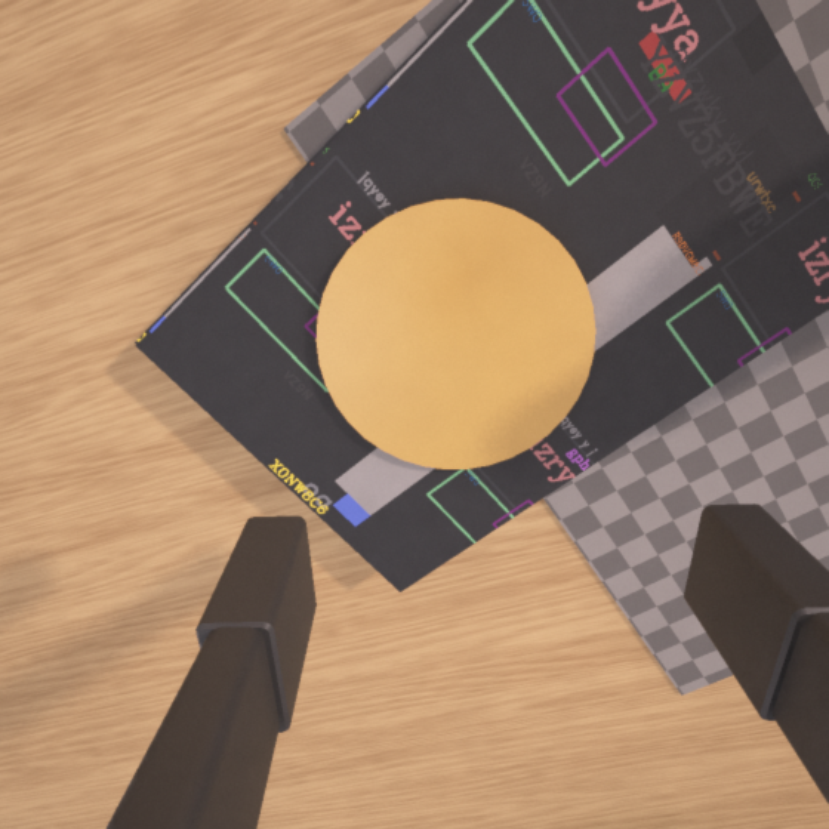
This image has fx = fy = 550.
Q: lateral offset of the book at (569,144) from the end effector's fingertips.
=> Right: 2.9 centimetres.
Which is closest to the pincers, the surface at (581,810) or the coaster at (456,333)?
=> The coaster at (456,333).
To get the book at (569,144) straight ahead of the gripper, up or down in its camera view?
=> Up.
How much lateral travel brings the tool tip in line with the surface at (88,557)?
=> Left: 15.9 centimetres.
